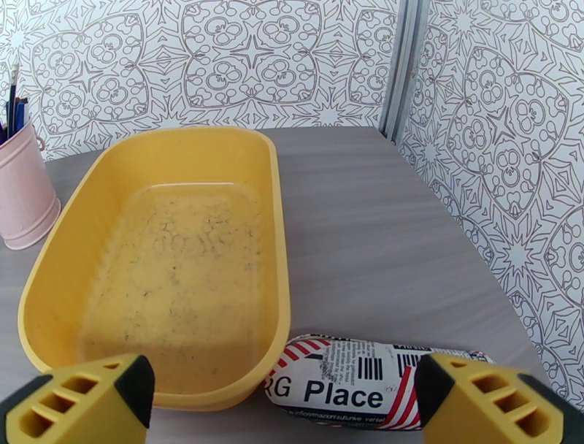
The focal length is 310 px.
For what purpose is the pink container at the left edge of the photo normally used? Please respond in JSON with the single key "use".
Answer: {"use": "holding pens, pencils and similar items"}
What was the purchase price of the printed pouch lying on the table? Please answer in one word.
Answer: Unknown
Does the gap between the lens and the spot at pixel <423, 96> exceed 80 cm?
Answer: No.
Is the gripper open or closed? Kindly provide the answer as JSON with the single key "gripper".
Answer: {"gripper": "open"}
How far is it from the yellow tub at <175, 269> over to the spot at pixel <350, 360>? Give it in cm. No need to be exact.
Answer: 14 cm.
